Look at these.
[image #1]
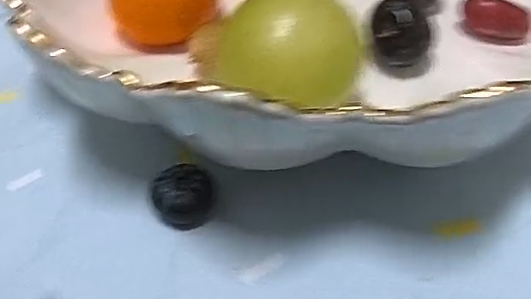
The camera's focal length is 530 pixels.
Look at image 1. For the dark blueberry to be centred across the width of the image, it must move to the right.
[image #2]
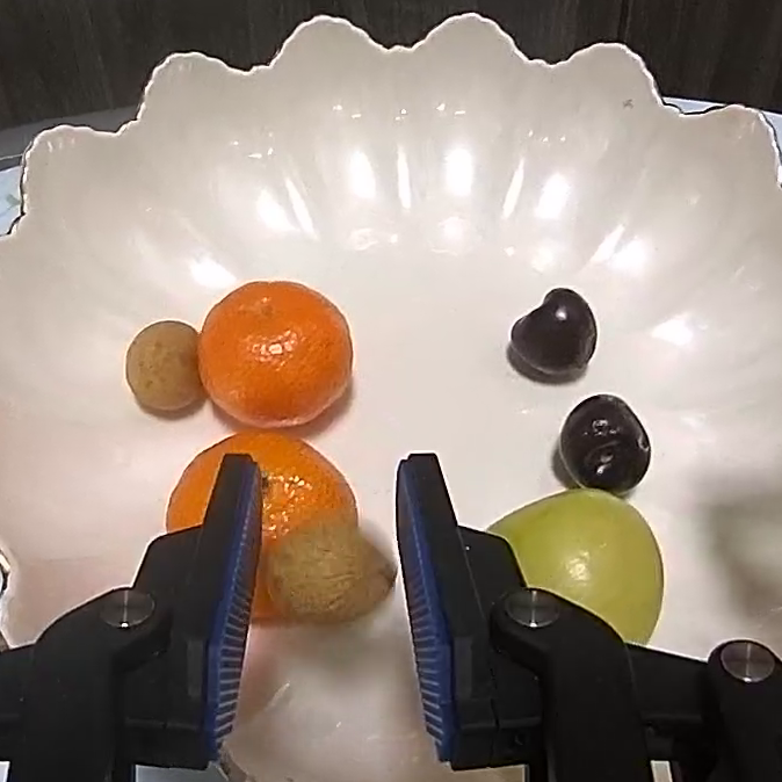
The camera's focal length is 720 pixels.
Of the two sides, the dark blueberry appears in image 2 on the right.
